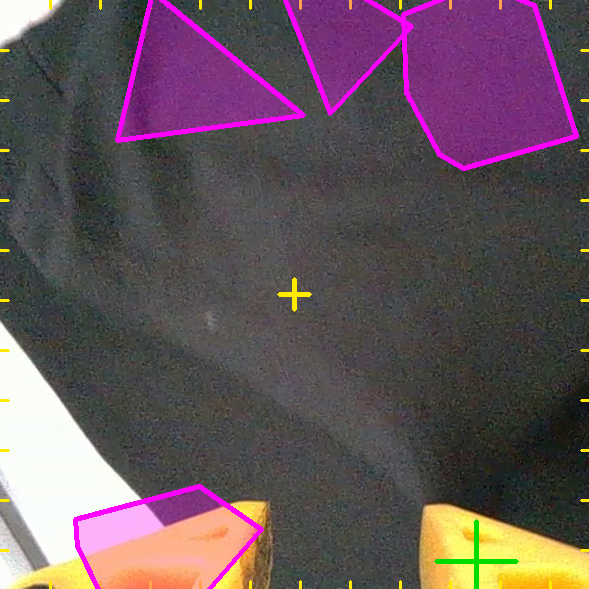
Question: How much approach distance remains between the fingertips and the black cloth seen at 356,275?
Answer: around 7.6 cm

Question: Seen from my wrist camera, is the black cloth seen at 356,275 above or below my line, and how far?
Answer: up: 1.7 cm

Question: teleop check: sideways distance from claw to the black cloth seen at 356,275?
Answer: right: 0.3 cm

